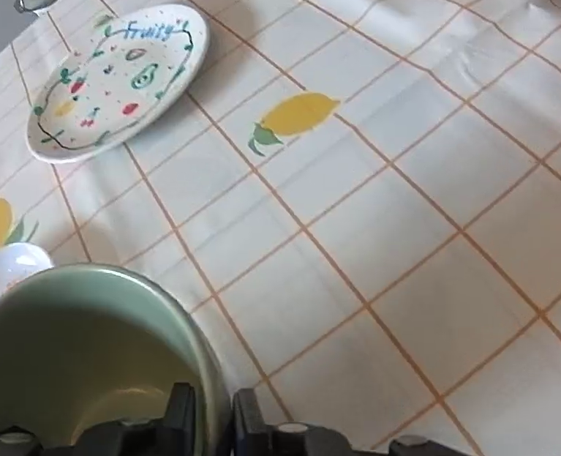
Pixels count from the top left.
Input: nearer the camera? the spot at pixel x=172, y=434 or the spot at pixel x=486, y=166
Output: The spot at pixel x=172, y=434
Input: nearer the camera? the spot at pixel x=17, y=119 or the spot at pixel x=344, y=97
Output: The spot at pixel x=344, y=97
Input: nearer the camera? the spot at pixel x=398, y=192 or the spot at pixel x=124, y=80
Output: The spot at pixel x=398, y=192
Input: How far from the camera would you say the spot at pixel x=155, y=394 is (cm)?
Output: 15.9 cm
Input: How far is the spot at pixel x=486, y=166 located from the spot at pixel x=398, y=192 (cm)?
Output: 4.1 cm
